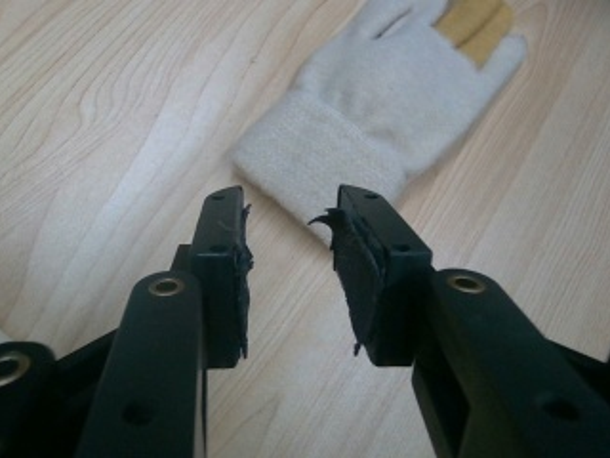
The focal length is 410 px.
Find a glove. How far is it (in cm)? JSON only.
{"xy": [389, 92], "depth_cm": 19.7}
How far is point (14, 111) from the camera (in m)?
0.197
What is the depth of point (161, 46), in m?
0.220
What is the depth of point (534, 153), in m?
0.227
